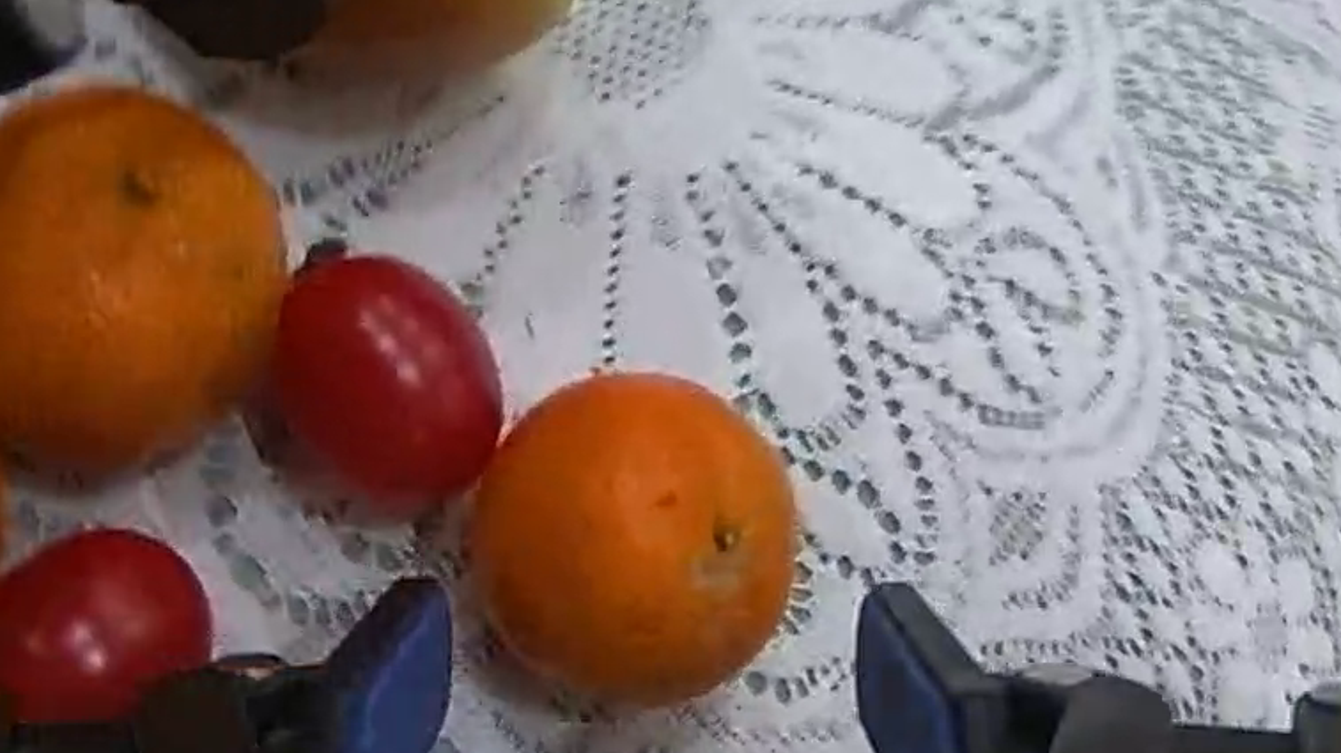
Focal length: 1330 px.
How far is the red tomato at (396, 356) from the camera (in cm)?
17.0
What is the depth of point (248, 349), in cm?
15.4
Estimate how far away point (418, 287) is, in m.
0.171
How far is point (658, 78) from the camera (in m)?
0.234
